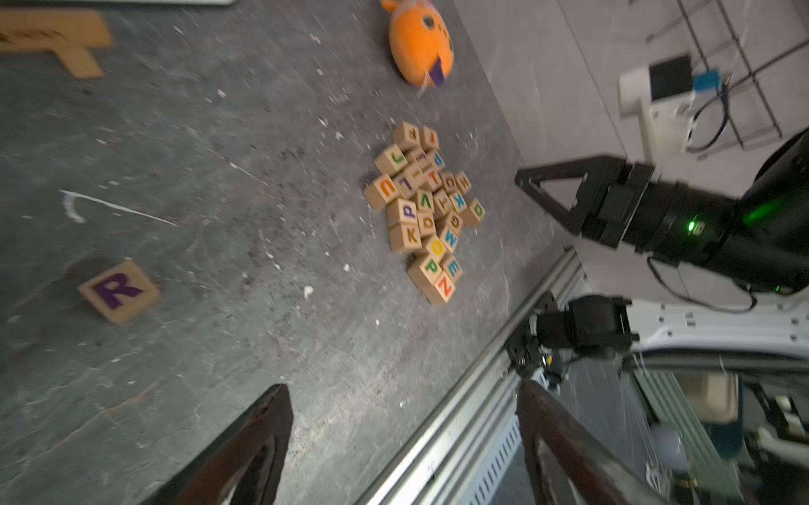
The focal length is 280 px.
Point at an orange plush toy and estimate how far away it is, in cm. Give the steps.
Position in the image: (419, 37)
Edge pixels: (390, 46), (448, 34)
Apparent size = √((448 - 390)² + (46 - 34)²) = 59 px
Actual size ≈ 9.2 cm
Distance from the camera = focal length · actual size / apparent size = 280 · 9.2 / 59 = 43.7 cm
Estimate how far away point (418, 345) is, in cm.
36.5
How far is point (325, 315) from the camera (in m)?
0.303
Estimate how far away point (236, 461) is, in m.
0.068
